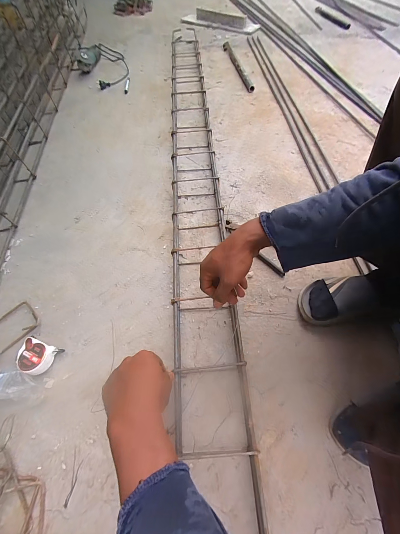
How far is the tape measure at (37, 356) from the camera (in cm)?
51.9
